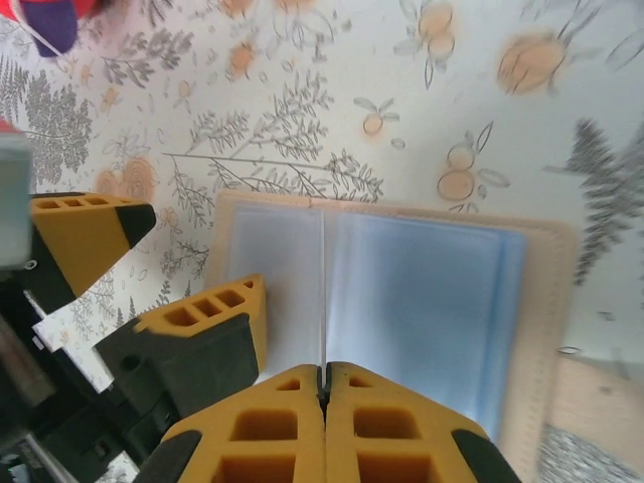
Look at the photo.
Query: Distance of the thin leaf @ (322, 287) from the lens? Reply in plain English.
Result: The depth of the thin leaf @ (322, 287) is 17.4 cm.
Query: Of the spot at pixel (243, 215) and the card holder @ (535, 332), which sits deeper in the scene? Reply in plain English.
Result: Comparing how far the spot at pixel (243, 215) and the card holder @ (535, 332) are from the camera, the farther is the spot at pixel (243, 215).
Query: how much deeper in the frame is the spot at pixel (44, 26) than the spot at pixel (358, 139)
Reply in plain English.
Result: With the spot at pixel (358, 139) set to zero depth, the spot at pixel (44, 26) sits at 7.7 cm.
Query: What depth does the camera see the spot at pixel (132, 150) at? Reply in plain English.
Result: The range from the camera to the spot at pixel (132, 150) is 26.8 cm.
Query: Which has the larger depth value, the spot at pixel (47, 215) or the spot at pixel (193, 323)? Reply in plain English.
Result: Between the spot at pixel (47, 215) and the spot at pixel (193, 323), the greater distance from the camera belongs to the spot at pixel (47, 215).
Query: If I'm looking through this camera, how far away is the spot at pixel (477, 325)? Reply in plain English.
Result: The spot at pixel (477, 325) sits 13.6 cm from the camera.
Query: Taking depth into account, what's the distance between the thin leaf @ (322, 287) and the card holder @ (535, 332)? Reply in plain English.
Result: A straight line from the thin leaf @ (322, 287) to the card holder @ (535, 332) would be 8.4 cm long.
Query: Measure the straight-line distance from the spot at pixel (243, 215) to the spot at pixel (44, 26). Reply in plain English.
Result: Straight-line distance, the spot at pixel (243, 215) to the spot at pixel (44, 26): 17.9 cm.
